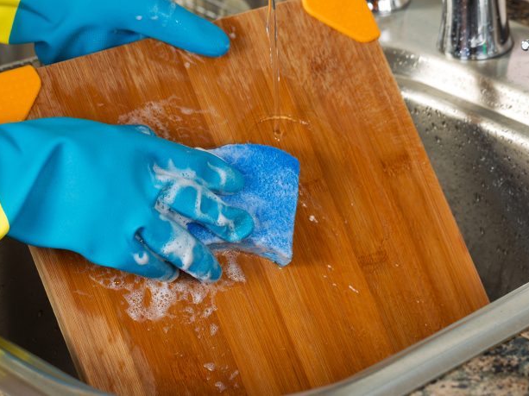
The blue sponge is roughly 3 inches across.
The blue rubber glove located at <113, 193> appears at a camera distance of 34 inches.
